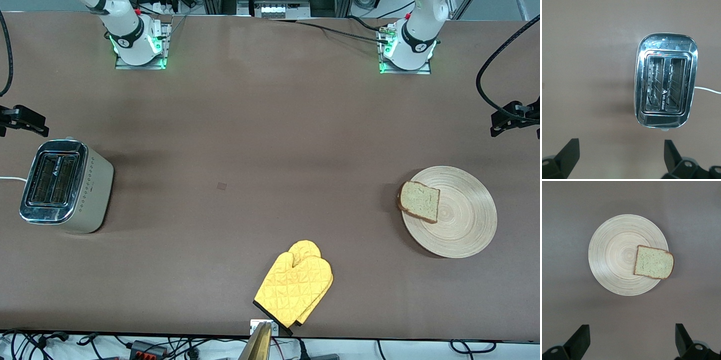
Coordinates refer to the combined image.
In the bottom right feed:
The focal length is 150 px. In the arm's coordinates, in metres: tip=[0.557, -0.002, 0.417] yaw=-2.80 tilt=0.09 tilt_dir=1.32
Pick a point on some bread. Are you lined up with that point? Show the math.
Bread: pixel (654, 262)
Going straight down, the gripper lands at: (644, 272)
Gap right in the image ≈ 0.037 m
Gap up in the image ≈ 0.038 m
Image right, in the arm's axes = (cos(yaw), sin(yaw)) = (cos(-2.80), sin(-2.80)) = (-0.942, -0.335)
Image up, in the arm's axes = (-sin(yaw), cos(yaw)) = (0.335, -0.942)
Move = gap right · image right + gap up · image up = 0.037 · (-0.942, -0.335) + 0.038 · (0.335, -0.942) = (-0.022, -0.048) m
Target = tip + move = (0.557, -0.002) + (-0.022, -0.048) = (0.535, -0.050) m
Length of the move = √((-0.022)² + (-0.048)²) = 0.053 m
Lined up (within 0.02 m)? 0.053 ≥ 0.02, so no
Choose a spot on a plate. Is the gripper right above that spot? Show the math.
Plate: pixel (613, 255)
Going straight down, the gripper lands at: (644, 272)
Gap right in the image ≈ -0.122 m
Gap up in the image ≈ 0.063 m
Image right, in the arm's axes = (cos(yaw), sin(yaw)) = (cos(-2.80), sin(-2.80)) = (-0.942, -0.335)
Image up, in the arm's axes = (-sin(yaw), cos(yaw)) = (0.335, -0.942)
Move = gap right · image right + gap up · image up = -0.122 · (-0.942, -0.335) + 0.063 · (0.335, -0.942) = (0.136, -0.018) m
Target = tip + move = (0.557, -0.002) + (0.136, -0.018) = (0.693, -0.020) m
Length of the move = √(0.136² + (-0.018)²) = 0.137 m
Lined up (within 0.02 m)? 0.137 ≥ 0.02, so no
